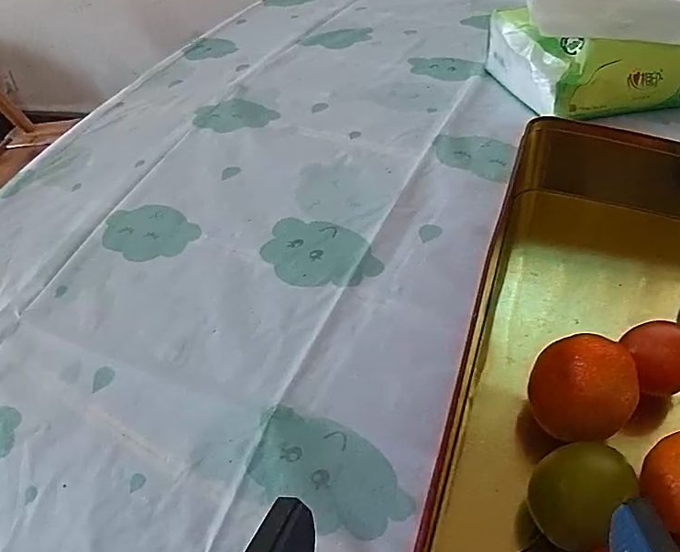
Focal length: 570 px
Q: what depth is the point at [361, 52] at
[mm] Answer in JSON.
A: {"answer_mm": 446}
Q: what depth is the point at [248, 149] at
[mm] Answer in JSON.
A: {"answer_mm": 357}
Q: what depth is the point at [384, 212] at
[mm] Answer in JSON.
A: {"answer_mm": 295}
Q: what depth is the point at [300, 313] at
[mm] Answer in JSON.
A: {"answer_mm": 253}
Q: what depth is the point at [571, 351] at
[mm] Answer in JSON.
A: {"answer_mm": 179}
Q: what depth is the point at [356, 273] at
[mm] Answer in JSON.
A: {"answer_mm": 266}
